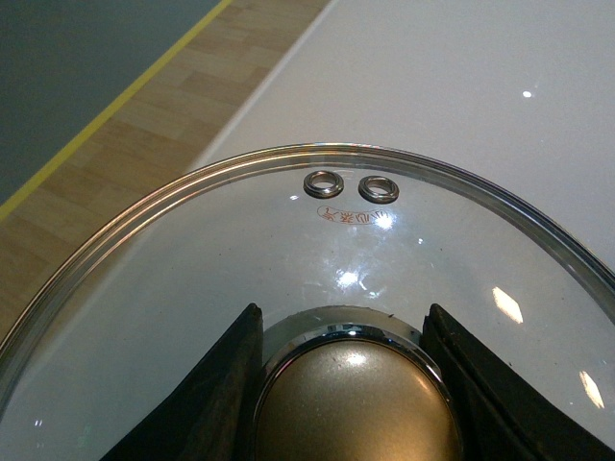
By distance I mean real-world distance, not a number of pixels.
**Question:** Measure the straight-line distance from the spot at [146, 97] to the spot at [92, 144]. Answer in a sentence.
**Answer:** The segment joining the spot at [146, 97] and the spot at [92, 144] has a length of 28.2 cm.

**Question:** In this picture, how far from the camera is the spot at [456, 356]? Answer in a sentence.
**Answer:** The distance between the lens and the spot at [456, 356] is 7.9 cm.

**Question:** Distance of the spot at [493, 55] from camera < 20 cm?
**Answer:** No.

